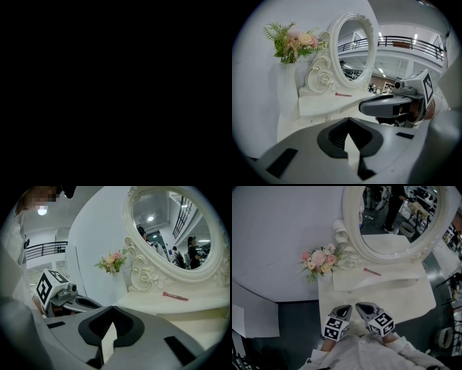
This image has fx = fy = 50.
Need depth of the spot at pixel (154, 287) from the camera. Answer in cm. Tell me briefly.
23.8 centimeters.
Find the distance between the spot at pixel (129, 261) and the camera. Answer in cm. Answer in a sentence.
I'd estimate 33.1 centimeters.
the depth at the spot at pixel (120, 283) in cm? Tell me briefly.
Somewhere near 34.4 centimeters.
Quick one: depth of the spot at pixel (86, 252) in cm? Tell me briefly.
About 70.3 centimeters.
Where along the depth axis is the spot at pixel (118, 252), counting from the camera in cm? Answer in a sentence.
The camera is 24.9 centimeters from the spot at pixel (118, 252).
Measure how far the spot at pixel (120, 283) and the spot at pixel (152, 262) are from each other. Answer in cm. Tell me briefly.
About 21.6 centimeters apart.
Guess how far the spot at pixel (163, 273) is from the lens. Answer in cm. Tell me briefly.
19.6 centimeters or so.
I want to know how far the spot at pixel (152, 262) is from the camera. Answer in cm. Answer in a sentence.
I'd estimate 21.0 centimeters.
